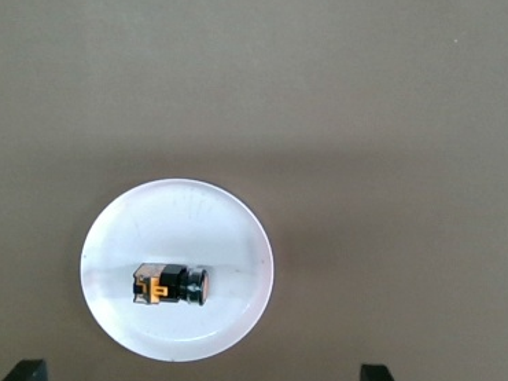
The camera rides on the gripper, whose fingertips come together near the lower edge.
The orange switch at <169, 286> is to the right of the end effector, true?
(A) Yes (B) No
(B) No
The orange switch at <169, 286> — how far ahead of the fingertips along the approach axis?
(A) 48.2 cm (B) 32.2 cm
(B) 32.2 cm
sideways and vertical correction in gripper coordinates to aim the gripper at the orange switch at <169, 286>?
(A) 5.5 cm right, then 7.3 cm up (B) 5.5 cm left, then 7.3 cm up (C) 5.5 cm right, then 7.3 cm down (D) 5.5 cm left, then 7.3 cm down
(D) 5.5 cm left, then 7.3 cm down
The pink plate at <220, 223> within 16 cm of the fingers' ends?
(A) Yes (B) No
(B) No
